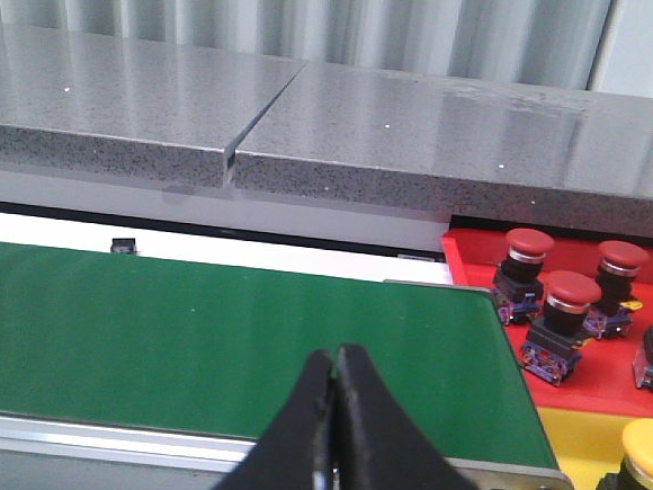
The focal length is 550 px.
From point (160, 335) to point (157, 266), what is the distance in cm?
7.6

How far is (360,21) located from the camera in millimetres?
1063

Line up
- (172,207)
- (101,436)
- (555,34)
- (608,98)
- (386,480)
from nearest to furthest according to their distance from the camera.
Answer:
1. (386,480)
2. (101,436)
3. (172,207)
4. (608,98)
5. (555,34)

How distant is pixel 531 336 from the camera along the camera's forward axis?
1.319ft

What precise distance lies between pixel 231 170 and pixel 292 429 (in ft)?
1.53

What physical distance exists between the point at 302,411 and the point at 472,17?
3.656 ft

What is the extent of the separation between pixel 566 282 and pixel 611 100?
0.70m

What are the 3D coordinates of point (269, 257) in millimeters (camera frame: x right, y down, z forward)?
(-55, 12, 541)

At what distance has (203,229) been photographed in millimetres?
575

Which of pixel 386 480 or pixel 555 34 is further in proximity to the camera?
pixel 555 34

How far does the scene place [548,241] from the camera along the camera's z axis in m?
0.44

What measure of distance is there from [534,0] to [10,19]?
39.99 inches

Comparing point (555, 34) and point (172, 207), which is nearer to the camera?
point (172, 207)

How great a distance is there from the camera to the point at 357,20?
42.23 inches

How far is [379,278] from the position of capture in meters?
0.52

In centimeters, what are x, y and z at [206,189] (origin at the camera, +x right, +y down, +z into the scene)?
(-11.8, -5.4, 54.8)

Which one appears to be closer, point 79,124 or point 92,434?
point 92,434

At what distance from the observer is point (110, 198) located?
1.813 ft

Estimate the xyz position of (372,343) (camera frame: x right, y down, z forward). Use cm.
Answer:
(2.6, 5.6, 31.7)

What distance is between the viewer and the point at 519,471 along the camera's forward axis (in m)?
0.24

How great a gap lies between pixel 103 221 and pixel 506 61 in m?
0.82

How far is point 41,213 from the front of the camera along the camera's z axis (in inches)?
22.59

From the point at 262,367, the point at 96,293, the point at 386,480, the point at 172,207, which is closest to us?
the point at 386,480
